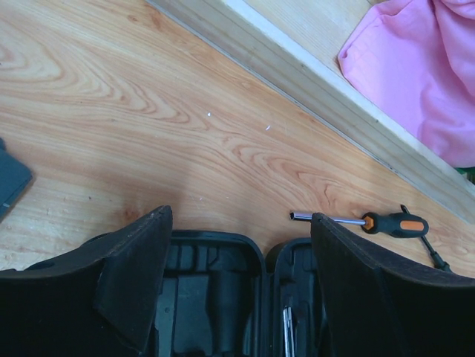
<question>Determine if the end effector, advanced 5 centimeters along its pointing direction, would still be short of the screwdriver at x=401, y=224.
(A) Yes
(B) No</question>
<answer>(A)</answer>
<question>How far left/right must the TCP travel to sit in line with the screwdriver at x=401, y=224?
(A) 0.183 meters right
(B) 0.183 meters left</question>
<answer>(A)</answer>
